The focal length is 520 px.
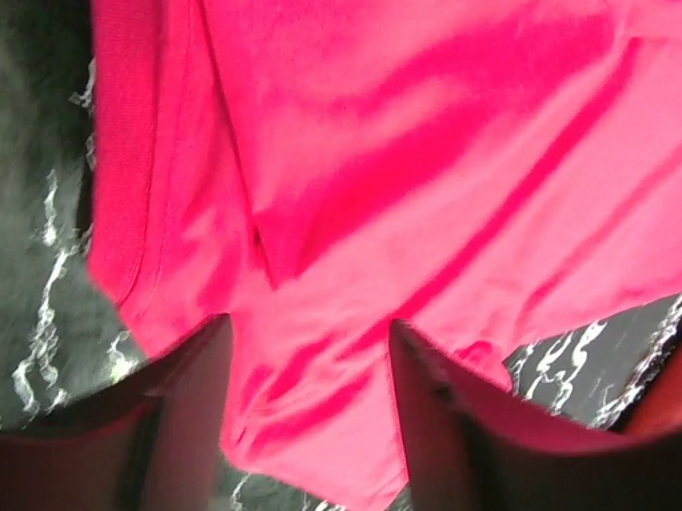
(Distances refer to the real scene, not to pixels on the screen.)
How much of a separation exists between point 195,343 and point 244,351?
0.127 meters

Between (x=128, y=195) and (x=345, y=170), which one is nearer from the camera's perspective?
(x=128, y=195)

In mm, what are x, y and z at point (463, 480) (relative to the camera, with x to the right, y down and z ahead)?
(16, 30, 70)

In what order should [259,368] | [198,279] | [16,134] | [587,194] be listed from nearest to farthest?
1. [16,134]
2. [198,279]
3. [259,368]
4. [587,194]

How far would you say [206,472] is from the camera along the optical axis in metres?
0.109

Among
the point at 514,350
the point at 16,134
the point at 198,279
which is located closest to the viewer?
the point at 16,134

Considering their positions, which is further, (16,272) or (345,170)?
(345,170)

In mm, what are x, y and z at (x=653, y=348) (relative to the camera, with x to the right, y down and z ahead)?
(301, 90, 511)

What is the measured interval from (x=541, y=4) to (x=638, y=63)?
0.090 metres

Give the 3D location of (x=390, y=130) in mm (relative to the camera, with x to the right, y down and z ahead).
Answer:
(20, -50, 211)

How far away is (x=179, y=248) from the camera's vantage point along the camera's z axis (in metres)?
0.190

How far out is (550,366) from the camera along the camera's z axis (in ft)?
1.371

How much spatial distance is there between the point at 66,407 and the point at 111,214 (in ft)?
0.331

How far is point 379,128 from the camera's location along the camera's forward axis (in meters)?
0.208

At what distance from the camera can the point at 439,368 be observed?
102 mm

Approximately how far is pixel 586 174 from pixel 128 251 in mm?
246

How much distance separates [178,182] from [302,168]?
0.048m

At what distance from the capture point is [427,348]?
4.45 inches

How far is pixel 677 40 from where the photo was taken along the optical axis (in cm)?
27.3

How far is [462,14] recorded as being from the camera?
7.76 inches

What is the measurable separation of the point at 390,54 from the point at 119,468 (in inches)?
6.72

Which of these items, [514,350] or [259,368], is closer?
[259,368]

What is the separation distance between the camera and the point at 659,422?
578 millimetres
